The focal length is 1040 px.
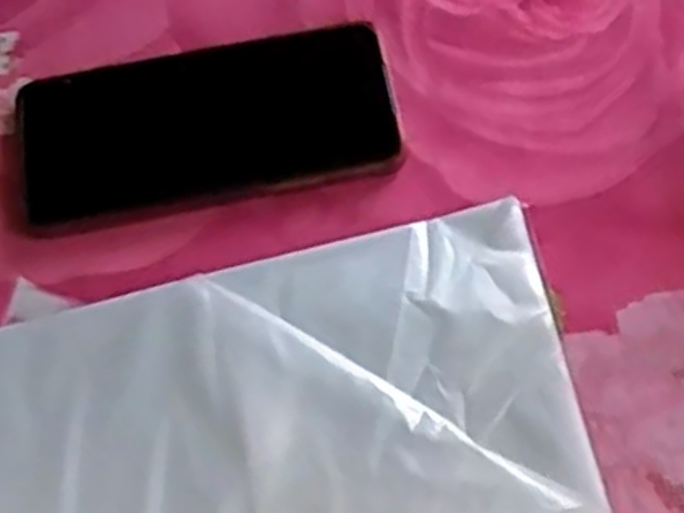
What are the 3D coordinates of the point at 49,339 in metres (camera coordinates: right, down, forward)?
(-0.112, 0.032, 0.412)

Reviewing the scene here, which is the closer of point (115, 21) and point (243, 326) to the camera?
point (243, 326)

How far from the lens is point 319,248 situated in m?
0.42

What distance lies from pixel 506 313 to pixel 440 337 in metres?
0.03

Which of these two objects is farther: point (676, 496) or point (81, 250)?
point (81, 250)

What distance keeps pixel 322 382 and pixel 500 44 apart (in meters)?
0.18

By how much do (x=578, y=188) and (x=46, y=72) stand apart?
0.24 meters

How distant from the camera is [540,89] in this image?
17.98 inches

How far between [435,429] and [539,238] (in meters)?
0.10

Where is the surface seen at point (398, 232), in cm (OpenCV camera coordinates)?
(2.3, -1.0, 42.4)

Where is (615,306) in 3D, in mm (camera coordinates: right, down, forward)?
(111, 20, 414)

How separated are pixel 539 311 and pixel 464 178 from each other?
0.226 feet

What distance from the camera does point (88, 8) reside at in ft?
1.57

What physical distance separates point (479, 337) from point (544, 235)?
56mm

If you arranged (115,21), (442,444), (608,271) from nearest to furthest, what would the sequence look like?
(442,444) < (608,271) < (115,21)

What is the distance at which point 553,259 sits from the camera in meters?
0.42

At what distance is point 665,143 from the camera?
442 mm

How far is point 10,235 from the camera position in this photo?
0.44 m

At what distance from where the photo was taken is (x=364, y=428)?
0.39 meters

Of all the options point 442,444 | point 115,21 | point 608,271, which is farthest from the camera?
point 115,21

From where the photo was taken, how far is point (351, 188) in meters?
0.44

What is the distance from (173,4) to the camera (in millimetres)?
474

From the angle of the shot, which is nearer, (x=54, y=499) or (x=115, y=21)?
(x=54, y=499)
